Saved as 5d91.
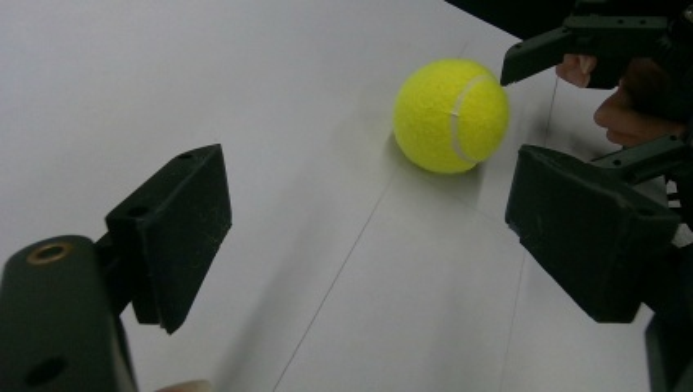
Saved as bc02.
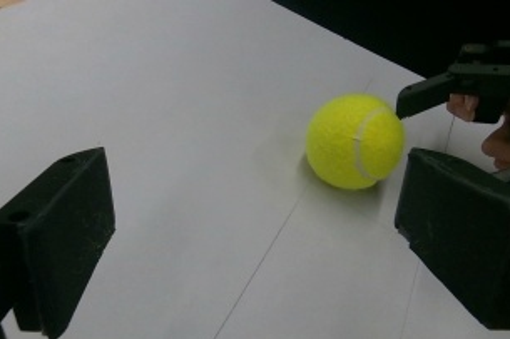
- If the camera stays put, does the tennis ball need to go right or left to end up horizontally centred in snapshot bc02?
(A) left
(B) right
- A
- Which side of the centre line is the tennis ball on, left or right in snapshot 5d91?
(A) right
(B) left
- A
